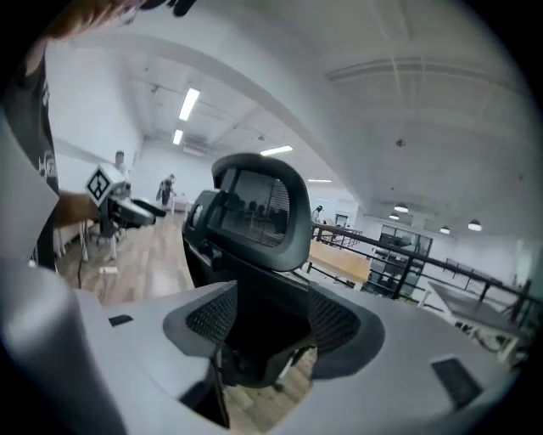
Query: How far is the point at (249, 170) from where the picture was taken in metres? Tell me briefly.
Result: About 0.239 meters.
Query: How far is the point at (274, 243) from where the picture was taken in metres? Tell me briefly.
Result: About 0.225 meters.
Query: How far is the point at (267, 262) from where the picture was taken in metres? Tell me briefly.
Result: About 0.203 meters.
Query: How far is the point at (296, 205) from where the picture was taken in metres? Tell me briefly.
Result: About 0.217 meters.
